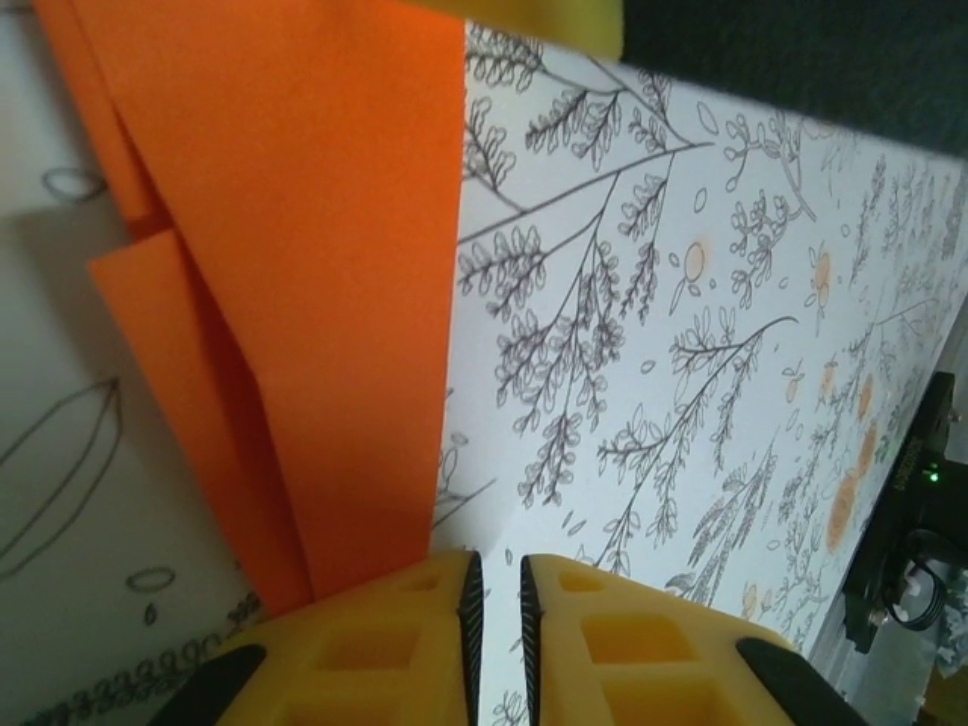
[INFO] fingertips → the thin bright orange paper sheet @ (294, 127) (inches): 2.8
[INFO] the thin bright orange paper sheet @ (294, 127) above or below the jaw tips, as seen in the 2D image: above
